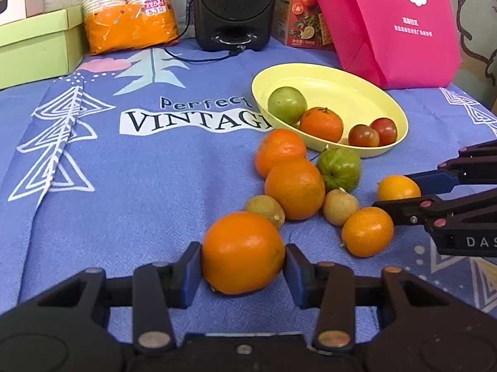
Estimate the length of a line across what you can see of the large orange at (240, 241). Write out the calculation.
True span ~ 3.9 cm
Endpoints: (234, 212), (250, 291)
Span in the image = sqrt((250 - 234)**2 + (291 - 212)**2) = 81 px
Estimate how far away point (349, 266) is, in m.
0.181
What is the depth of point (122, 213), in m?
0.195
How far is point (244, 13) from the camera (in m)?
0.420
